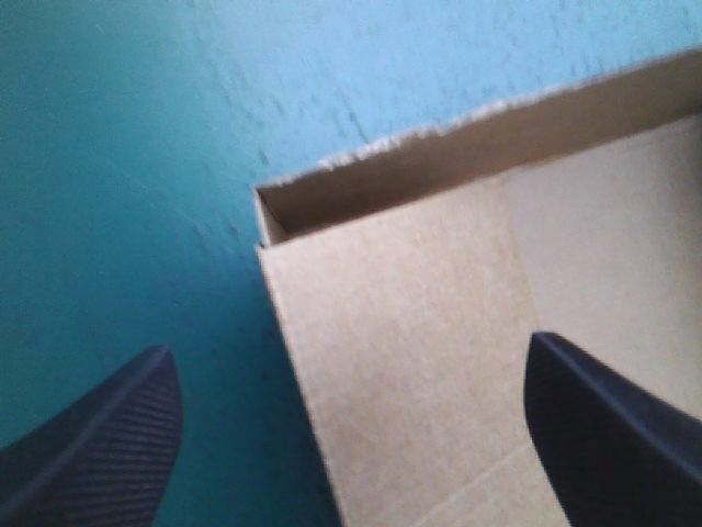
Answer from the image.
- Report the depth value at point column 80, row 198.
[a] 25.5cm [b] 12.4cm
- a
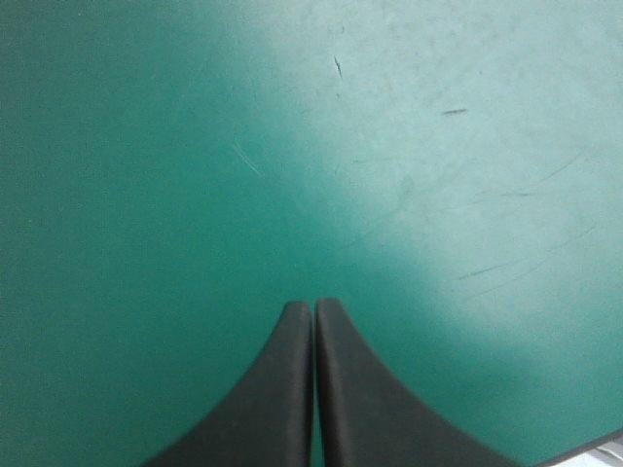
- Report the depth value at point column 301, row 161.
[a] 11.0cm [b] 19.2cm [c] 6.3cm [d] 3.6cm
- b
